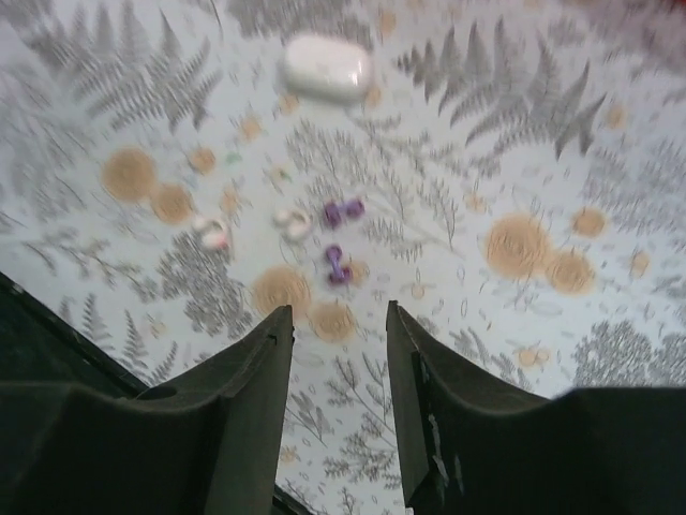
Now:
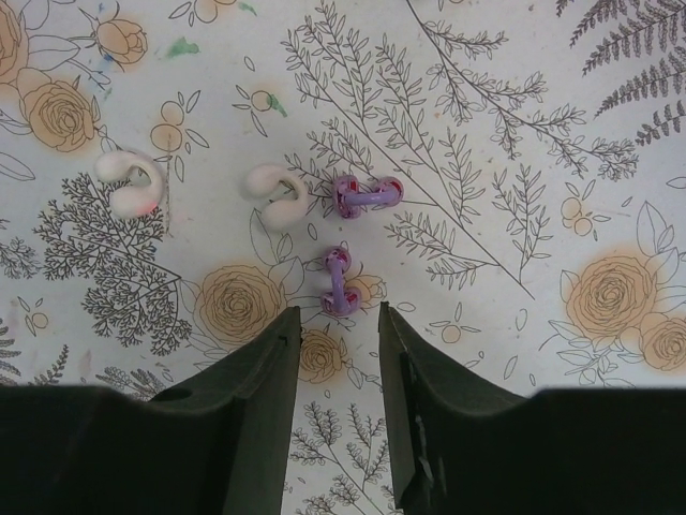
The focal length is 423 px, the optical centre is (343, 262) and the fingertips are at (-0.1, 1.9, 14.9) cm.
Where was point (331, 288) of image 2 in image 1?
[334, 274]
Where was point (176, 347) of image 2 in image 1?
[243, 331]
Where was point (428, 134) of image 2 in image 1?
[372, 174]
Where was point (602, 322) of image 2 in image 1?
[516, 266]
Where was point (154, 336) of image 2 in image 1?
[229, 326]
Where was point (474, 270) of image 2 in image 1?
[420, 247]
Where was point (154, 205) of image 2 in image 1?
[224, 242]
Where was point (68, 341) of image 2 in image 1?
[176, 339]
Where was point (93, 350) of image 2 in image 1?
[192, 342]
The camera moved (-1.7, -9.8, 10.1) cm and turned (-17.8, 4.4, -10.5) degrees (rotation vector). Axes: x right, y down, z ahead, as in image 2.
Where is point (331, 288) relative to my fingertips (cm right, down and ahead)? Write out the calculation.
Match in image 1: (334, 274)
Lens distortion: small
Corrected for the turn = (334, 274) rotated by (17.8, -4.4, 10.5) degrees = (311, 135)
Disparity in y = 135 - 288 = -153 px
Pixels from centre = 135 - 262 = -127 px
Depth = (focal length * move down - pixels from centre * move ahead) / disparity = (423 * (-9.8) - (-127) * 10.1) / (-153) = (-4145.4 - (-1282.7)) / (-153) = -2862.7 / (-153) = 18.7 cm
Right of the camera = (x - centre x) * depth / focal length = (331 - 343) * 18.7 / 423 = -0.5 cm
Down from the camera = (y - centre y) * depth / focal length = (288 - 262) * 18.7 / 423 = 1.1 cm
From the fingertips = (right, down, depth) - fingertips = (-0.5, 1.1, 18.7) - (-0.1, 1.9, 14.9) = (-0.4, -0.8, 3.8) cm
Between the fingers? no
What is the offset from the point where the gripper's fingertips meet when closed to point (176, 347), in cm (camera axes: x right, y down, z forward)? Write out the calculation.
Match in image 1: (243, 331)
Lens distortion: small
Corrected for the turn = (243, 331) rotated by (17.8, -4.4, 10.5) degrees = (208, 176)
Disparity in y = 176 - 347 = -171 px
Pixels from centre = 176 - 262 = -86 px
Depth = (focal length * move down - pixels from centre * move ahead) / disparity = (423 * (-9.8) - (-86) * 10.1) / (-171) = (-4145.4 - (-868.6)) / (-171) = -3276.8 / (-171) = 19.2 cm
Right of the camera = (x - centre x) * depth / focal length = (176 - 343) * 19.2 / 423 = -7.6 cm
Down from the camera = (y - centre y) * depth / focal length = (347 - 262) * 19.2 / 423 = 3.9 cm
From the fingertips = (right, down, depth) - fingertips = (-7.6, 3.9, 19.2) - (-0.1, 1.9, 14.9) = (-7.5, 2.0, 4.3) cm
Between the fingers? no
